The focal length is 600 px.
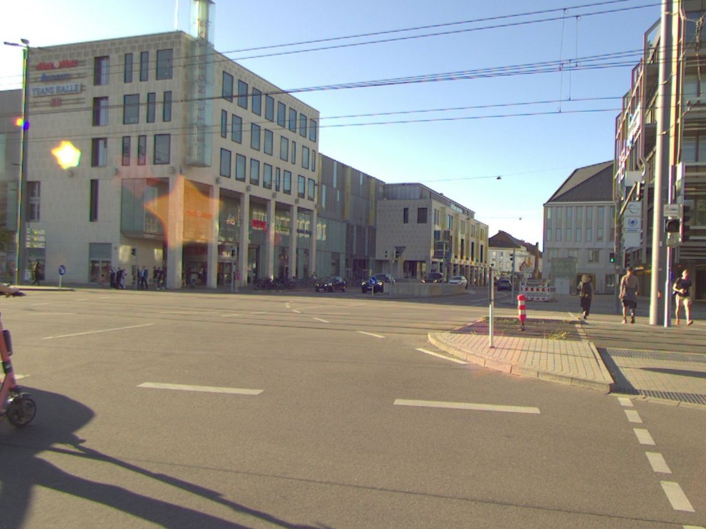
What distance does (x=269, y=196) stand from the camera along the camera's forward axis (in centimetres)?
6538

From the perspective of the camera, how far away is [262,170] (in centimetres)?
6445

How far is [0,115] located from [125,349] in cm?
5920

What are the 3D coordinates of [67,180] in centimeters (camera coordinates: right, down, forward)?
(-2592, -727, 5469)

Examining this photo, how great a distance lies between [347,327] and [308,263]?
205 feet

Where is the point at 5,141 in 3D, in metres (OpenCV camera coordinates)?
(-33.23, -11.22, 57.68)

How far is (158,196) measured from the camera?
54.0 meters

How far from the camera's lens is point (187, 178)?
181ft

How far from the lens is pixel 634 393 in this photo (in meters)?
6.70

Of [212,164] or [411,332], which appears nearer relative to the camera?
[411,332]

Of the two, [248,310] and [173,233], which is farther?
[173,233]

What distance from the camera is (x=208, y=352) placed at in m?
8.86

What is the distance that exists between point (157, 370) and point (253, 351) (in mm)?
1886

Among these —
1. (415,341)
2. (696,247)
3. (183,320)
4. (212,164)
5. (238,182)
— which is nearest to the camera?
(415,341)

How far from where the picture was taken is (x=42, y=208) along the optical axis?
55585 millimetres

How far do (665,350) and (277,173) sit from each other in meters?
59.8

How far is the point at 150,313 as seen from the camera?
14548mm

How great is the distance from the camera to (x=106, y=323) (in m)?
12.2

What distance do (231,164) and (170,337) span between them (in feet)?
165

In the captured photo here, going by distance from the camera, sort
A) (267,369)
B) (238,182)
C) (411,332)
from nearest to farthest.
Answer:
(267,369), (411,332), (238,182)

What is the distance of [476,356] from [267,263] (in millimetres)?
57483

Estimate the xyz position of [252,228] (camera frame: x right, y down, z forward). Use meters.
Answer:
(-11.48, -3.95, 68.47)

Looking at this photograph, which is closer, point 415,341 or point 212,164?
point 415,341
